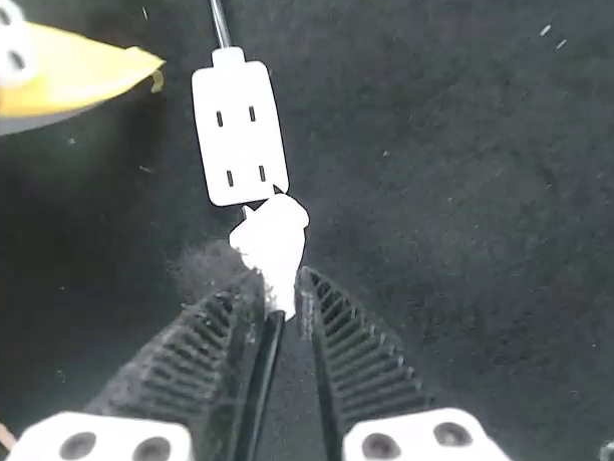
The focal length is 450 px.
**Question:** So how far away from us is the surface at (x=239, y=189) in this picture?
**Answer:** around 168 mm

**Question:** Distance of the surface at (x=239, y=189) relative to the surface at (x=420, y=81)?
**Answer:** around 85 mm

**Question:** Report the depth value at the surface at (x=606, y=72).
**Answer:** around 185 mm

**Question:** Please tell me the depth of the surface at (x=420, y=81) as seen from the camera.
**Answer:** around 183 mm

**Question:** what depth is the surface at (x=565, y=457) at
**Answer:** around 210 mm

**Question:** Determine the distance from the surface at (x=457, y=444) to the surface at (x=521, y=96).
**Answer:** around 154 mm

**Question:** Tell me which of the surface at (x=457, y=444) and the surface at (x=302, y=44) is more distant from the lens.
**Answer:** the surface at (x=302, y=44)

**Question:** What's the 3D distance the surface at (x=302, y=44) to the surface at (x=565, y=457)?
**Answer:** around 216 mm

